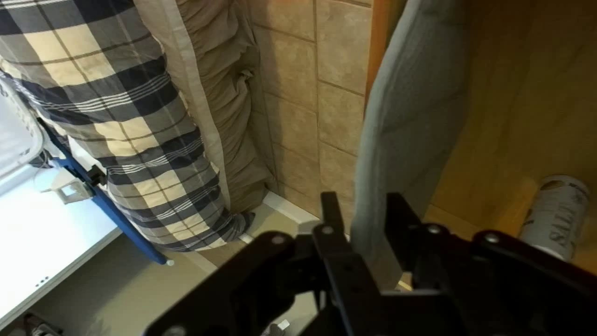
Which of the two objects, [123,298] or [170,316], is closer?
[170,316]

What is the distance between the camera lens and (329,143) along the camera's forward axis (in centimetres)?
154.6

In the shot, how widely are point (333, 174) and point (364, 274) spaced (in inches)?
62.84

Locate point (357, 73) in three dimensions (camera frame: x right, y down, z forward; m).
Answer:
(0.202, -0.339, 1.209)

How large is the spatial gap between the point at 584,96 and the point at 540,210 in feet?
0.335

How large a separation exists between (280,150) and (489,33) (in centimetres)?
158.7

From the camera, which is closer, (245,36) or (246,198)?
(245,36)

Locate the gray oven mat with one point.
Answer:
(396, 135)

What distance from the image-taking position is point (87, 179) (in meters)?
1.592

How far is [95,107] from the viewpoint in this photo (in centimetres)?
106.6

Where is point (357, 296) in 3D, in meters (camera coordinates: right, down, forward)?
(0.014, 0.031, 0.085)

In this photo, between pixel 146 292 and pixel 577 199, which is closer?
pixel 577 199

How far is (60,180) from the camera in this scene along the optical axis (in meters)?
1.610

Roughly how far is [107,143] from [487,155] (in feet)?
3.934

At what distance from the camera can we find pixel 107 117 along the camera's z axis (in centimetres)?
110.3

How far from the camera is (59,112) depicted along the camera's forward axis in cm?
109.0

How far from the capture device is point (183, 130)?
4.274 ft

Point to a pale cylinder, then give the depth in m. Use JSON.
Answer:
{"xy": [557, 216], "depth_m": 0.296}

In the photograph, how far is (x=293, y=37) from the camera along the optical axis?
1.282 metres
